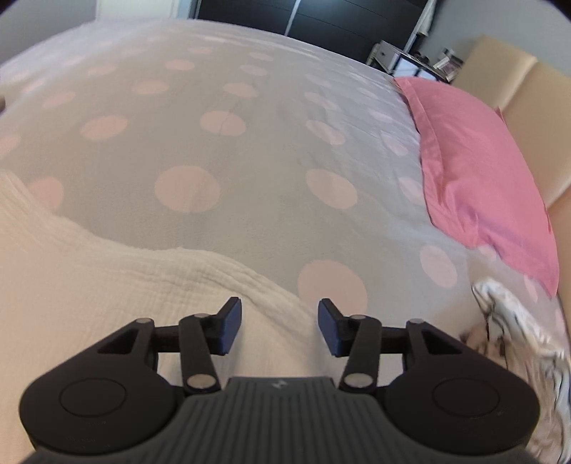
- Say the depth of the spot at pixel (x=436, y=93). A rough figure will do. Reply in plain English.
- 0.64 m or so.
- closer one? the spot at pixel (x=174, y=275) / the spot at pixel (x=211, y=16)
Reply in plain English.
- The spot at pixel (x=174, y=275) is in front.
- Looking at this photo, what's the depth of the spot at pixel (x=247, y=18)? A rough figure will do. Reply in plain English.
- Close to 1.51 m.
- which of the spot at pixel (x=268, y=109) and the spot at pixel (x=415, y=122) does the camera see from farther away
Reply in plain English.
- The spot at pixel (x=415, y=122) is further.
- The spot at pixel (x=224, y=206) is less than 0.18 m from camera, true?
- Nope
